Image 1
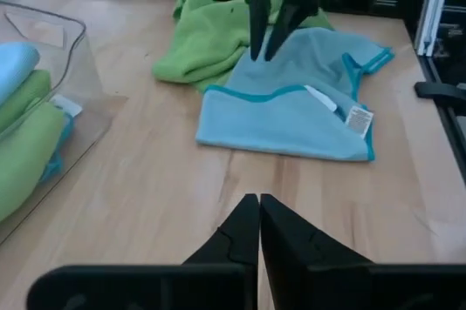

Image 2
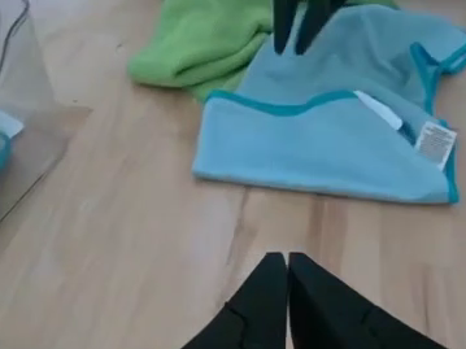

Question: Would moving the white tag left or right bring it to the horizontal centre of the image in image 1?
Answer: left

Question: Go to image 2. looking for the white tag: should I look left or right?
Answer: right

